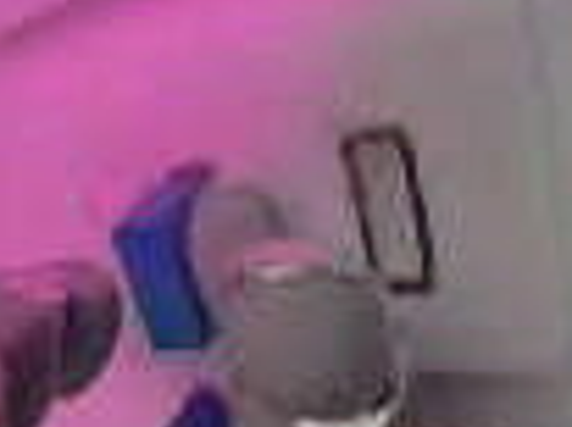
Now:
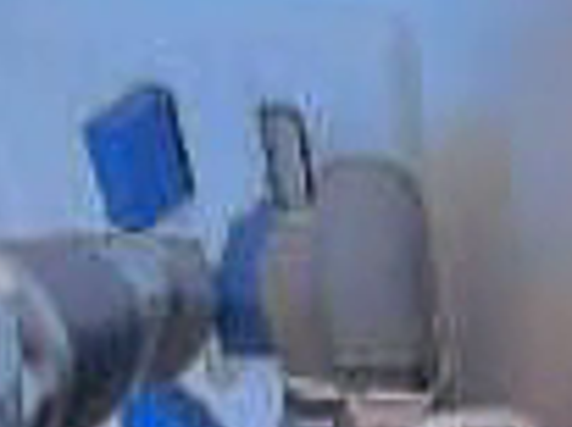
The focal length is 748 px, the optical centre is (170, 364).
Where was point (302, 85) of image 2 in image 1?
[396, 98]
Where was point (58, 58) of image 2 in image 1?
[47, 185]
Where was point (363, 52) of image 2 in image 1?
[476, 30]
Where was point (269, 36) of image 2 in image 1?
[346, 51]
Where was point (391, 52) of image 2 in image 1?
[512, 18]
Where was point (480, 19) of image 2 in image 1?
out of view
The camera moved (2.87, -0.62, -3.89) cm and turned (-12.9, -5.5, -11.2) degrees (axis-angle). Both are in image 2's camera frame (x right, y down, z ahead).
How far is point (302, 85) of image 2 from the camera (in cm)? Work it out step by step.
In image 1: (396, 98)
Lens distortion: too large to triangulate
Estimated depth ≈ 13.7 cm
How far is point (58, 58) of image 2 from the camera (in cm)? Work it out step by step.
In image 1: (47, 185)
Lens distortion: too large to triangulate
Estimated depth ≈ 19.9 cm
